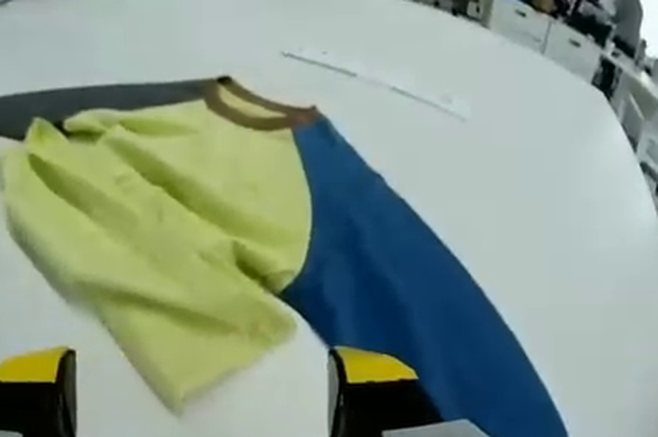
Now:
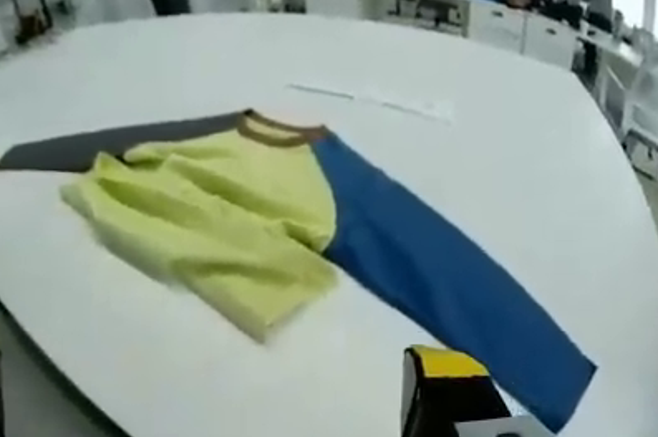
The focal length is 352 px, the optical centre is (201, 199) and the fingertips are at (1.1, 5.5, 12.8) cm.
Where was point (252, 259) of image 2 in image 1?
[177, 295]
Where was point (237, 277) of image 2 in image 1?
[159, 315]
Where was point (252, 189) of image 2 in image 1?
[206, 185]
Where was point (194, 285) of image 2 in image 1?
[105, 316]
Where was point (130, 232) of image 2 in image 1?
[36, 230]
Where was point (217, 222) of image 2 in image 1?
[146, 233]
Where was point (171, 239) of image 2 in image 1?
[80, 248]
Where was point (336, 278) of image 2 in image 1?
[292, 332]
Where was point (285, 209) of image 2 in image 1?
[244, 219]
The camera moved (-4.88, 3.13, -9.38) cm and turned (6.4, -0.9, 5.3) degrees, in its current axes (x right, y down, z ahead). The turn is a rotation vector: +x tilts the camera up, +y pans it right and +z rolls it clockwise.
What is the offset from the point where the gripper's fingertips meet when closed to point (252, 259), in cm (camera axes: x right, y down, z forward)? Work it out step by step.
Same point in image 1: (177, 295)
Lens distortion: small
Without the rotation = (177, 295) rotated by (-6.4, 0.9, -5.3) degrees = (193, 340)
Shift in y = 340 - 259 = 81 px
Pixels from centre = 340 - 199 = 141 px
Depth = (focal length * move down - pixels from centre * move ahead) / shift = (352 * 3.13 - 141 * (-9.38)) / 81 = (1101.76 - (-1322.58)) / 81 = 2424.34 / 81 = 29.9 cm
Right of the camera = (x - centre x) * depth / focal length = (252 - 201) * 29.9 / 352 = 4.3 cm
Down from the camera = (y - centre y) * depth / focal length = (259 - 199) * 29.9 / 352 = 5.1 cm
Offset = (right, down, depth) - fingertips = (4.3, 5.1, 29.9) - (1.1, 5.5, 12.8) = (3.2, -0.4, 17.1) cm
Is that point where the fingertips would close? no
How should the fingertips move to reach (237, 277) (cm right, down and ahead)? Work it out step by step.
Same point in image 1: (159, 315)
Lens distortion: small
Without the rotation = (159, 315) rotated by (-6.4, 0.9, -5.3) degrees = (176, 364)
Shift in y = 364 - 277 = 87 px
Pixels from centre = 364 - 199 = 165 px
Depth = (focal length * move down - pixels from centre * move ahead) / shift = (352 * 3.13 - 165 * (-9.38)) / 87 = (1101.76 - (-1547.7)) / 87 = 2649.46 / 87 = 30.5 cm
Right of the camera ≈ 3.2 cm
Down from the camera ≈ 6.9 cm
Offset = (right, down, depth) - fingertips = (3.2, 6.9, 30.5) - (1.1, 5.5, 12.8) = (2.1, 1.4, 17.7) cm
Is that point where the fingertips would close? no
